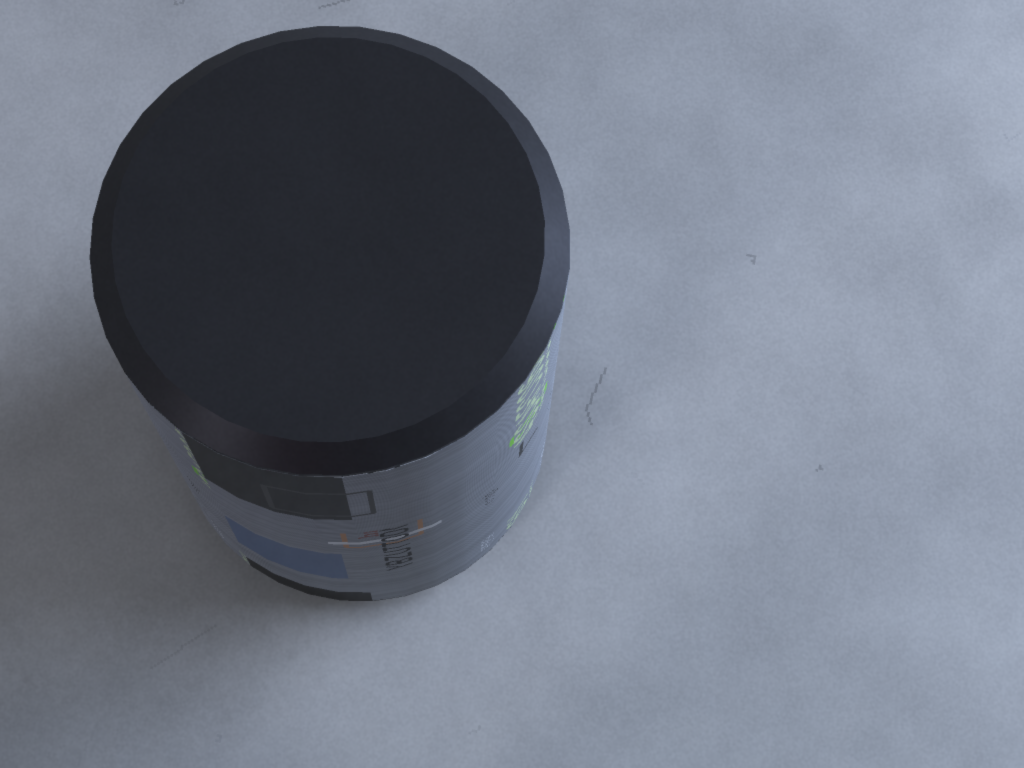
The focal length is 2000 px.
Say the depth of the surface at (8, 503). Report lengths in millimeters. Return JSON.
Answer: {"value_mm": 404}
Between the surface at (282, 696) and the can at (339, 303), how far is it? Report lengths in millimeters. Return JSON.
Answer: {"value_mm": 120}
I want to know how far the can at (339, 303) is from the camera. Report lengths in millimeters. Return JSON.
Answer: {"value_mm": 302}
Work out how far the surface at (375, 41) is from the camera's viewpoint. Report lengths in millimeters. Return JSON.
Answer: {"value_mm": 315}
What's the distance from my viewpoint to the surface at (351, 359)? Report lengths in millimeters. Return JSON.
Answer: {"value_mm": 299}
Verify: the surface at (282, 696) has smaller depth from the camera than the surface at (445, 80). Return JSON.
Answer: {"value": false}
